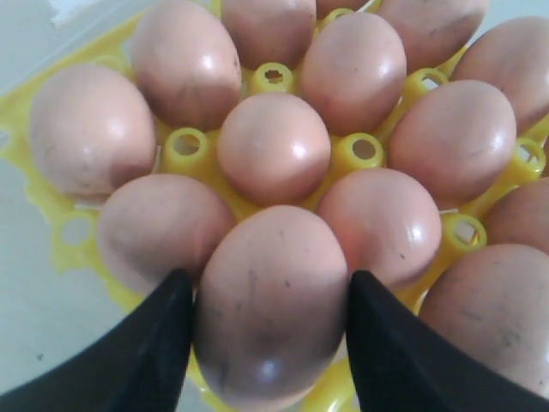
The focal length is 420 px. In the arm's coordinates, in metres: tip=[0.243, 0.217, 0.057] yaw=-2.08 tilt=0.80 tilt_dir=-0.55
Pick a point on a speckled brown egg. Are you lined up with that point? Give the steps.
Speckled brown egg: pixel (271, 309)
Where the gripper would land if lowered straight down: (270, 300)
Error right in the picture ≈ -0.002 m
Error up in the picture ≈ -0.005 m
Picture right, in the arm's axes = (cos(yaw), sin(yaw)) = (cos(-2.08), sin(-2.08)) = (-0.487, -0.873)
Picture up, in the arm's axes = (-sin(yaw), cos(yaw)) = (0.873, -0.487)
Move = error right × picture right + error up × picture up = -0.002 × (-0.487, -0.873) + (-0.005) × (0.873, -0.487) = (-0.003, 0.004) m
Target = tip + move = (0.243, 0.217) + (-0.003, 0.004) = (0.240, 0.221) m
Length of the move = √((-0.003)² + 0.004²) = 0.005 m
Lined up (within 0.02 m)? 0.005 < 0.02, so yes
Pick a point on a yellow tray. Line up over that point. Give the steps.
Yellow tray: pixel (60, 232)
Where the gripper would land if lowered straight down: (270, 300)
Error right in the picture ≈ -0.073 m
Error up in the picture ≈ 0.026 m
Picture right, in the arm's axes = (cos(yaw), sin(yaw)) = (cos(-2.08), sin(-2.08)) = (-0.487, -0.873)
Picture up, in the arm's axes = (-sin(yaw), cos(yaw)) = (0.873, -0.487)
Move = error right × picture right + error up × picture up = -0.073 × (-0.487, -0.873) + 0.026 × (0.873, -0.487) = (0.058, 0.051) m
Target = tip + move = (0.243, 0.217) + (0.058, 0.051) = (0.301, 0.268) m
Length of the move = √(0.058² + 0.051²) = 0.077 m
Lined up to begin with (within 0.02 m)? 0.077 ≥ 0.02, so no
